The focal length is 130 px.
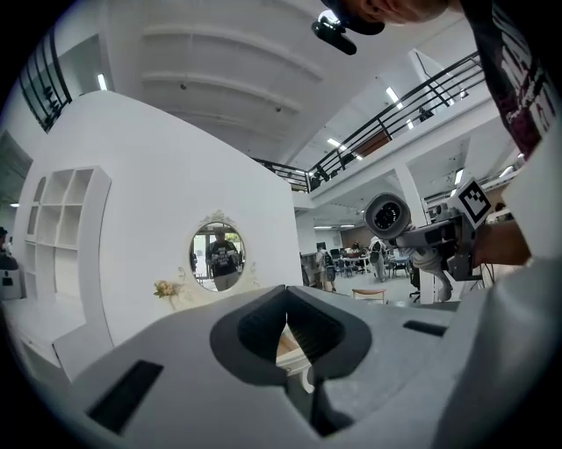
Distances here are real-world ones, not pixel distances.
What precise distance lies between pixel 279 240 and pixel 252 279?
1.488 ft

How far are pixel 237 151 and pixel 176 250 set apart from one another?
46.80 inches

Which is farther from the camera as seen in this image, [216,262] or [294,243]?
[294,243]

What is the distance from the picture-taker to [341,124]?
4275mm

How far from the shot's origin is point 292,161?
18.746 ft

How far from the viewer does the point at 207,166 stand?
1.124 m

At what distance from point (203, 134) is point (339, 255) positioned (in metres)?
6.717

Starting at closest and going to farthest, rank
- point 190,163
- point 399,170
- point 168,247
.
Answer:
point 168,247 → point 190,163 → point 399,170

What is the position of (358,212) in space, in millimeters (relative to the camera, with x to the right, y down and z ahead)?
(3217, -435, 5132)

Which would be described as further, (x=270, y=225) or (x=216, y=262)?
(x=270, y=225)

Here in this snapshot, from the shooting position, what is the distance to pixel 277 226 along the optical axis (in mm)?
1342

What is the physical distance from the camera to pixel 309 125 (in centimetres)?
435.0

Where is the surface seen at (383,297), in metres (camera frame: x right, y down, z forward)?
(1.113, 0.831, 1.137)

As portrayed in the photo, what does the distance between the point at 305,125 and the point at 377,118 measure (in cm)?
305.7

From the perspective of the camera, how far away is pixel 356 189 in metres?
3.119

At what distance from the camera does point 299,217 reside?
16.355ft

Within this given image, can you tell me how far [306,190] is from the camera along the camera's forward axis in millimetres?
4164

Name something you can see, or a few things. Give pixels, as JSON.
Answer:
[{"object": "oval mirror", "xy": [218, 257]}]
